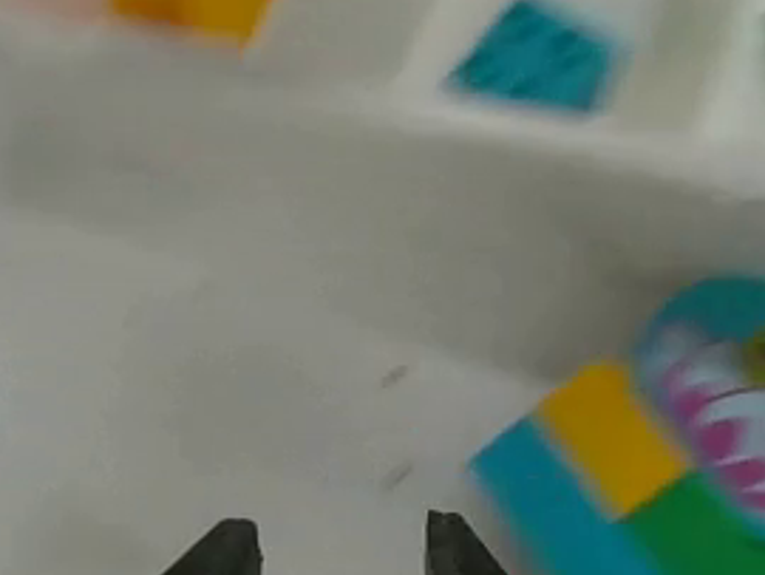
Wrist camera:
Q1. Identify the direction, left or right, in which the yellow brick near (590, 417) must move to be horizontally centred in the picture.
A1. left

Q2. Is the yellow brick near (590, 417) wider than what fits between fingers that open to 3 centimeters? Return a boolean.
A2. False

